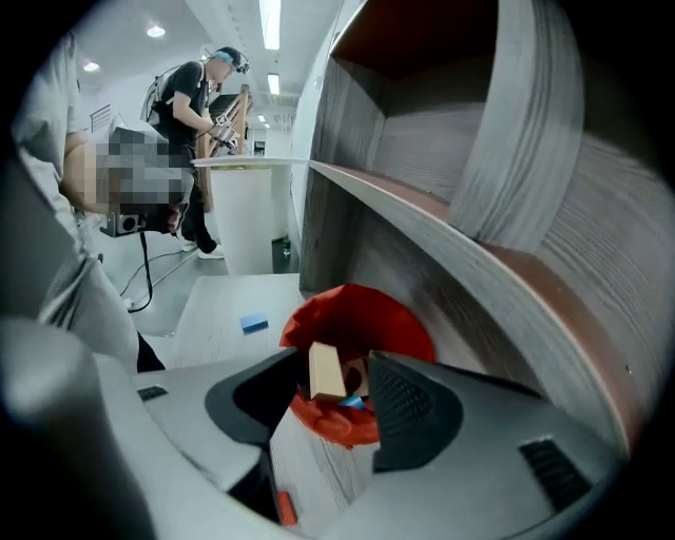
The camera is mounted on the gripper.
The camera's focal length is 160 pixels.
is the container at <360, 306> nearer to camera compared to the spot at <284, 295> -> Yep.
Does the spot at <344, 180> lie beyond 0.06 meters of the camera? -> Yep.
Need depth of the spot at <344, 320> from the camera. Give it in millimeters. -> 226 millimeters.
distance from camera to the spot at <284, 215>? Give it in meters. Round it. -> 1.34 meters.
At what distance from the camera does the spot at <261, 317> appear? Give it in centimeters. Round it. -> 35 centimeters.
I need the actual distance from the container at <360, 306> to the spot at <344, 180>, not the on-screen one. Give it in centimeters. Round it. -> 16 centimeters.
